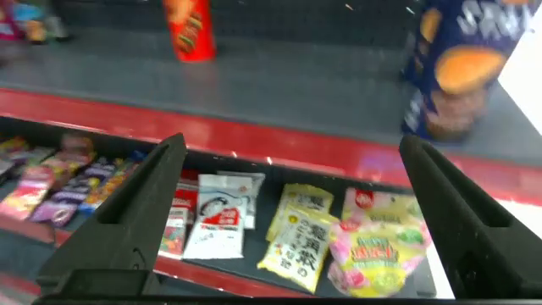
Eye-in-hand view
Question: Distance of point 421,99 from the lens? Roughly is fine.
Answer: 26 cm.

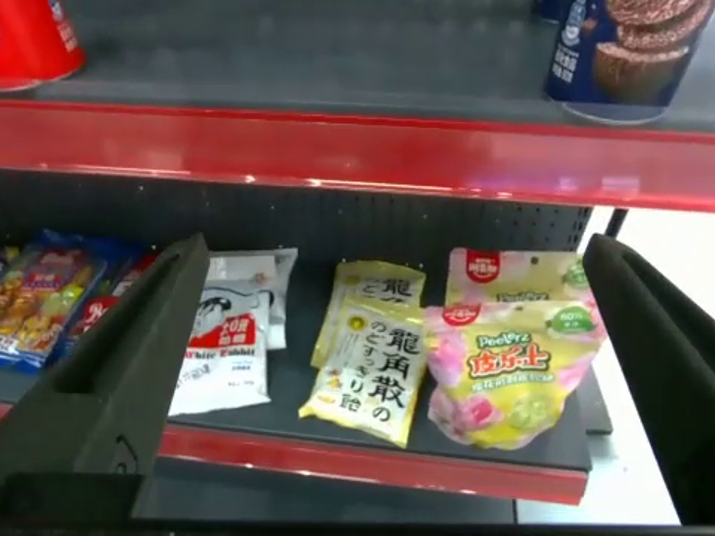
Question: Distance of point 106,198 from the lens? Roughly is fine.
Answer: 74 cm.

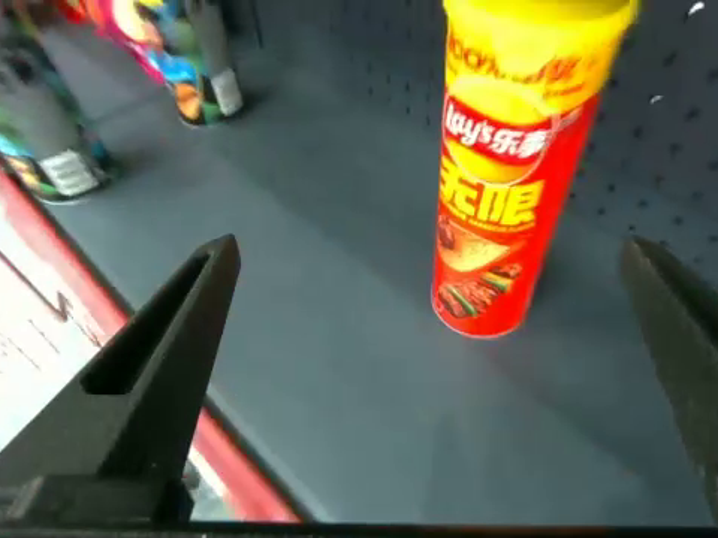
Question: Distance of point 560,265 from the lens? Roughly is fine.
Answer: 35 cm.

